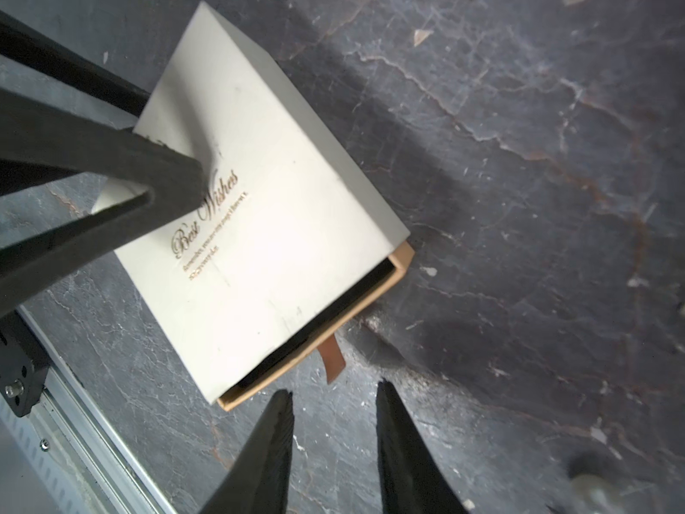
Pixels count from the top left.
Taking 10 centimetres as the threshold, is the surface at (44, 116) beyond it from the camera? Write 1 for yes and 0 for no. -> 0
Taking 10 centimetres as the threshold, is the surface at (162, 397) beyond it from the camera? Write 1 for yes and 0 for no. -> 1
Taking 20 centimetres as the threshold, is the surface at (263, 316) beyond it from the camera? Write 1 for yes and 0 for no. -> 0
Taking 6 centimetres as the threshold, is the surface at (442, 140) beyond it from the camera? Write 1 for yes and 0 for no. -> 1
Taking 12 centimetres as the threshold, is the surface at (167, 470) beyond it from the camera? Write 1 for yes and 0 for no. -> 1
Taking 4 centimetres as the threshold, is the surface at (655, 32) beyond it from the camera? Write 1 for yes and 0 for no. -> 1
